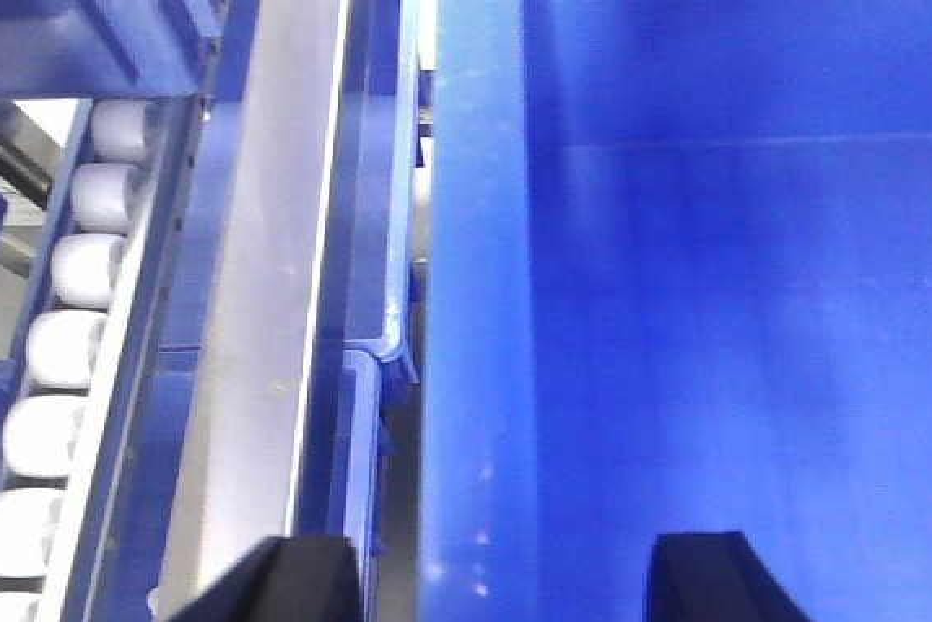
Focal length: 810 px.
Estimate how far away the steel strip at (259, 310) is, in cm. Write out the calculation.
Physical size ≈ 3.6 cm
Opposite edges: (212, 303), (315, 320)
Apparent size = √((315 − 212)² + (320 − 303)²) = 104 px
Depth = focal length × physical size ÷ apparent size = 810 × 3.6 ÷ 104 = 28.0 cm
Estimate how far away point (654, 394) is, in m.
0.29
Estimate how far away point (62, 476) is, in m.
0.30
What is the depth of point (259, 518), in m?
0.25
